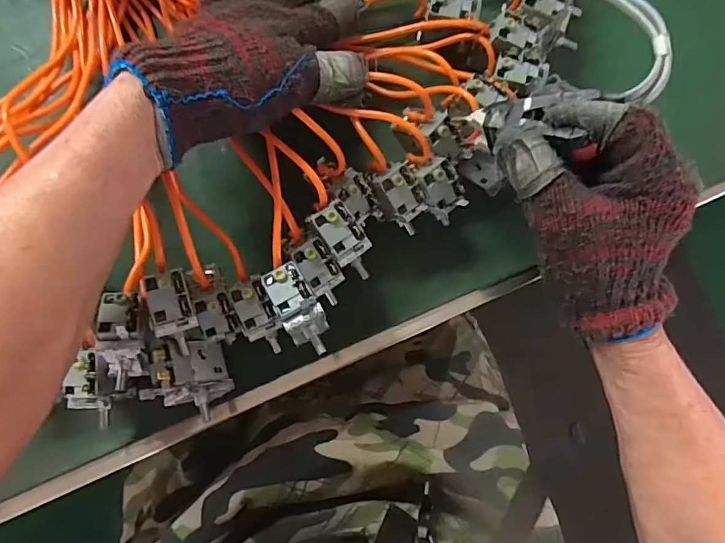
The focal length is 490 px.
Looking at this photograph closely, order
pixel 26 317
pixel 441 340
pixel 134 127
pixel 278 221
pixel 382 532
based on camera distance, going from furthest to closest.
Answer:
1. pixel 441 340
2. pixel 382 532
3. pixel 278 221
4. pixel 134 127
5. pixel 26 317

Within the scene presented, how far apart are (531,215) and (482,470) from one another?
217 mm

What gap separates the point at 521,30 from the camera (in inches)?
13.47

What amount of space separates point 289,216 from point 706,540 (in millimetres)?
308

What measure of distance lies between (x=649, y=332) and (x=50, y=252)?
31.4 cm

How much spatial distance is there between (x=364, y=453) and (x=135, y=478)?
0.771 ft

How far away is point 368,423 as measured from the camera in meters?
0.39

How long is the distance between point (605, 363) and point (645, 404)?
0.03 meters

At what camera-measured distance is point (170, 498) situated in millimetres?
423

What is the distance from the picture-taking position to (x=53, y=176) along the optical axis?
0.22 m

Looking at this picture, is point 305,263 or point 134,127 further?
point 305,263

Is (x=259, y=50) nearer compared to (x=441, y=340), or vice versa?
(x=259, y=50)

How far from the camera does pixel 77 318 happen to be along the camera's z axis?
23.7 centimetres

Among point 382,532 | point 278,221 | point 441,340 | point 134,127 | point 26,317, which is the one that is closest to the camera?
point 26,317

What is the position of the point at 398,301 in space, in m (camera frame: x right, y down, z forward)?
(0.027, 0.023, 0.364)

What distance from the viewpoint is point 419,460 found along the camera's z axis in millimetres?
364

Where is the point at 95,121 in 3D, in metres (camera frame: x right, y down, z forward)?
(-0.131, -0.073, 0.240)

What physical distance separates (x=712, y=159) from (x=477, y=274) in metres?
0.52

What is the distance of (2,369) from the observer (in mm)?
205

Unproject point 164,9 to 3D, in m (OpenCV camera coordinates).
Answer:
(-0.155, -0.205, 0.383)

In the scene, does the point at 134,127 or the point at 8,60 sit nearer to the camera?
the point at 134,127

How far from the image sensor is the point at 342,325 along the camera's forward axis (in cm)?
35.3

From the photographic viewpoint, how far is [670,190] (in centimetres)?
25.0
